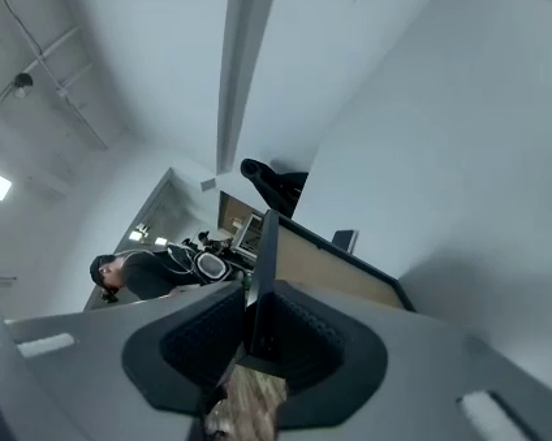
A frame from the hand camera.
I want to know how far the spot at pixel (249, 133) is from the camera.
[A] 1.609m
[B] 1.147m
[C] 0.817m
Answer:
A
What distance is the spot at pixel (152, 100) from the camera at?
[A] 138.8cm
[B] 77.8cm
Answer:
A
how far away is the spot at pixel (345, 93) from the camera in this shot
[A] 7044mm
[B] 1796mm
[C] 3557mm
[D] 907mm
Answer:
D
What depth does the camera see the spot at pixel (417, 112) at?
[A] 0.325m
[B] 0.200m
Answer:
A
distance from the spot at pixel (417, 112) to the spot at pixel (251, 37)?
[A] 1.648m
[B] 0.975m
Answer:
B
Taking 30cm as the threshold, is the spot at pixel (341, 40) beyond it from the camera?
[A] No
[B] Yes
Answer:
B
